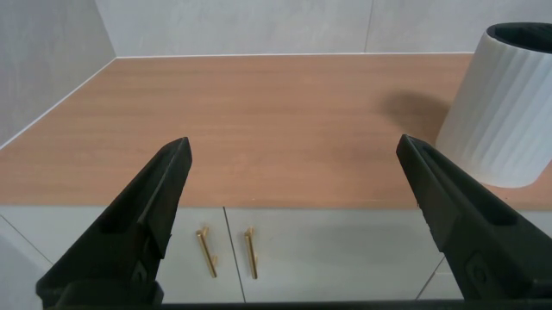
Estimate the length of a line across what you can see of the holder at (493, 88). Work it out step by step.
Physical span ≈ 22.5 cm
Edges: (493, 25), (493, 185)
Span in the image = 185 − 25 = 160 px
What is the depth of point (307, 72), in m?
0.778
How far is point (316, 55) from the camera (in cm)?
89.0
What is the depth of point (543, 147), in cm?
36.6
